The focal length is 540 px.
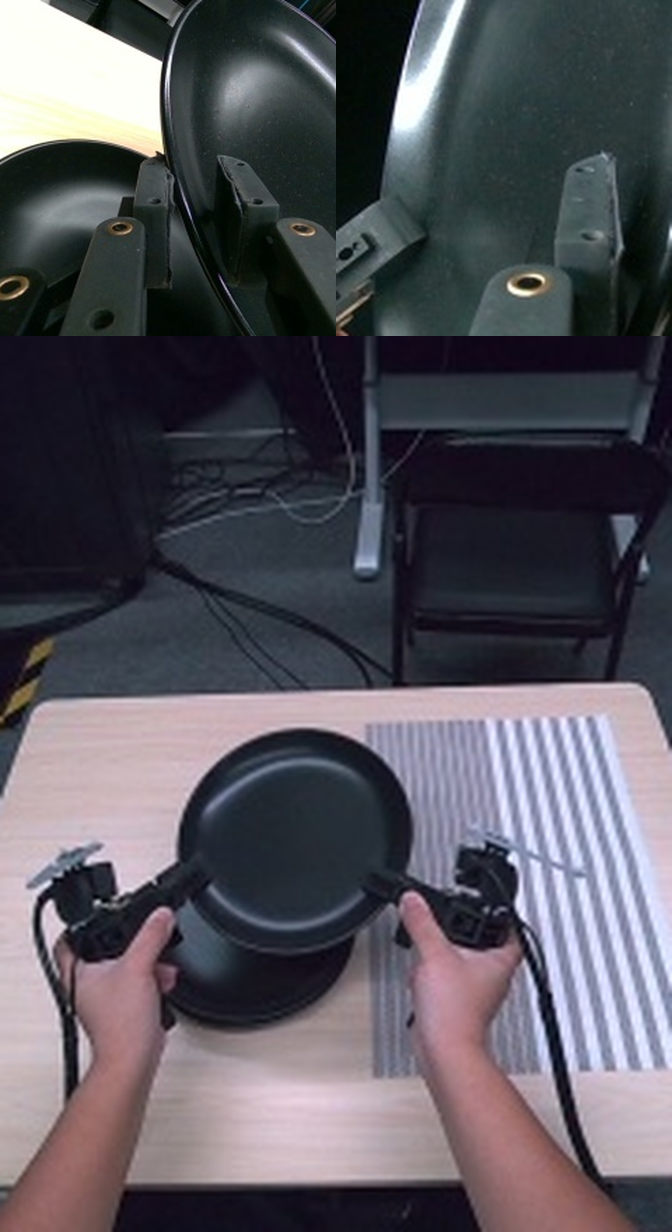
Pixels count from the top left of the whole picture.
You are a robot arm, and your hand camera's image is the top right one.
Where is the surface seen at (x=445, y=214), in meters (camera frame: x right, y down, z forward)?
(-0.024, 0.020, 0.238)

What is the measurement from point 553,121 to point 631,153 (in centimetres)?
6.0

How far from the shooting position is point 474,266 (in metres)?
0.210

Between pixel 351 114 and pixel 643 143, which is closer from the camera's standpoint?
pixel 643 143

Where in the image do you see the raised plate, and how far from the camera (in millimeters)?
(567, 55), 183 millimeters

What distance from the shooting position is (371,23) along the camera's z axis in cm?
141.8

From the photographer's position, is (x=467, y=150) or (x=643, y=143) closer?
(x=643, y=143)

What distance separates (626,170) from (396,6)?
1.419 metres

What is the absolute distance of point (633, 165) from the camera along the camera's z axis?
0.397 feet

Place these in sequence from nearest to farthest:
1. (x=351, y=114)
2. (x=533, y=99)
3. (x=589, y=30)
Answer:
(x=589, y=30)
(x=533, y=99)
(x=351, y=114)

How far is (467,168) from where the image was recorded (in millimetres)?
233

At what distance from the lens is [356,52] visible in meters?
1.394

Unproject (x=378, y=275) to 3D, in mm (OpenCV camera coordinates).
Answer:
(-52, 46, 244)

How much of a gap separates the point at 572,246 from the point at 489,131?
6.06 inches

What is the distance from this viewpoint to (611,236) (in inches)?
2.99

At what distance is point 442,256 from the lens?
0.759 feet

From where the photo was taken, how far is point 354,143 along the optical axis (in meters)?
1.369
